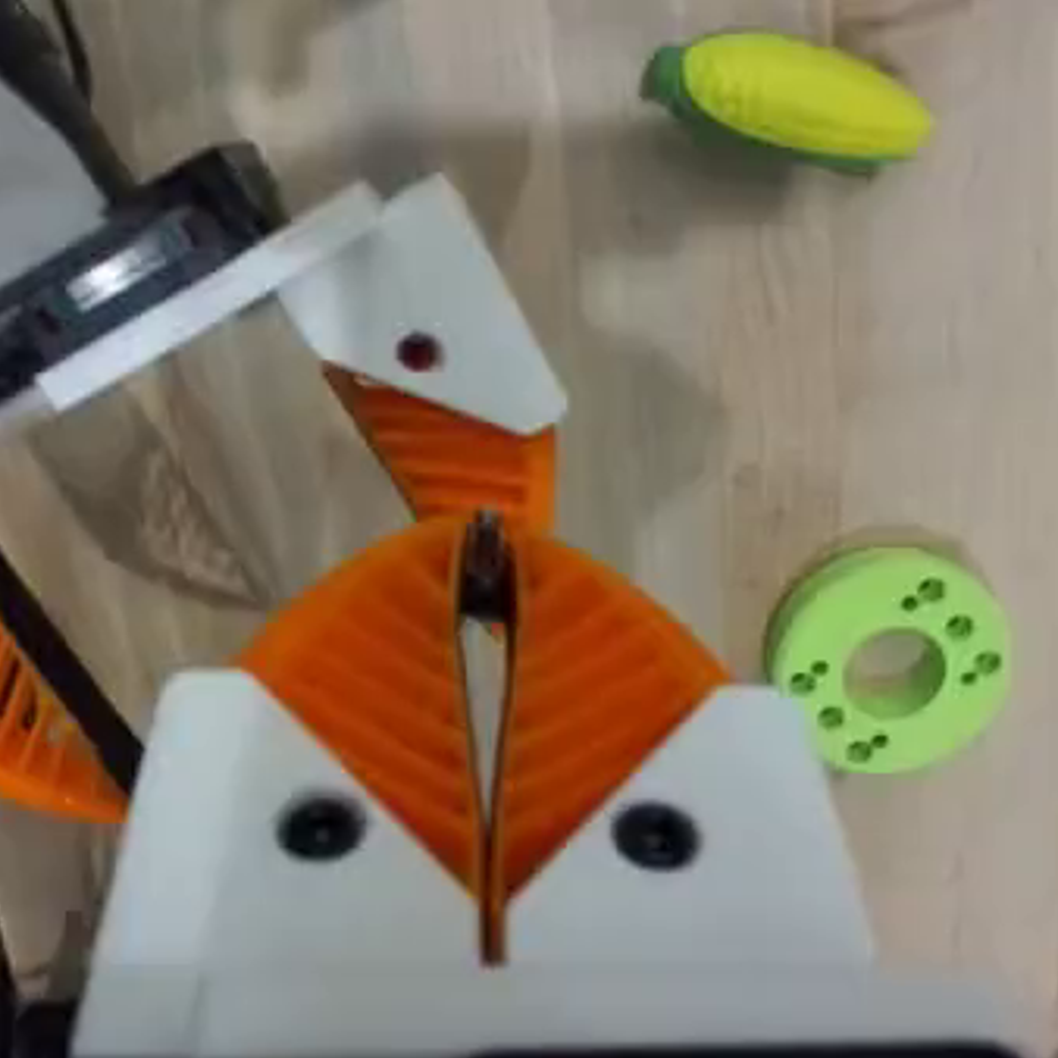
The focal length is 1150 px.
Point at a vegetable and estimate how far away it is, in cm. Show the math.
Pixel: (790, 98)
Endpoints: (650, 57), (928, 133)
Span in the image = sqrt((928 - 650)^2 + (133 - 57)^2) = 288 px
Real span: about 9.1 cm
Depth = focal length * real span / span in the image = 1150 * 9.1 / 288 = 36.3 cm
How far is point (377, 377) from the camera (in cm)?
23.2
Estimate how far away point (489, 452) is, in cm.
24.4
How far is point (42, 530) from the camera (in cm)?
42.0
